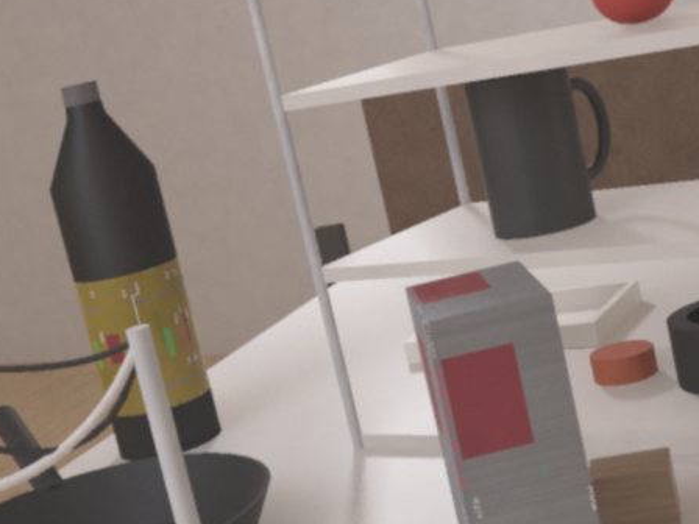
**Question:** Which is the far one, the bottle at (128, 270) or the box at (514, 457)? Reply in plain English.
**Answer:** My answer is the bottle.

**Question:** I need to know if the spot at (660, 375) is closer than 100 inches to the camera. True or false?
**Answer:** True.

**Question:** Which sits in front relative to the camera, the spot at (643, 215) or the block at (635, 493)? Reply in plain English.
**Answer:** That's the block at (635, 493).

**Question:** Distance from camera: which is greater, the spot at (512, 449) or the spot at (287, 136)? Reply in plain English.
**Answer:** The spot at (287, 136) is the farther one.

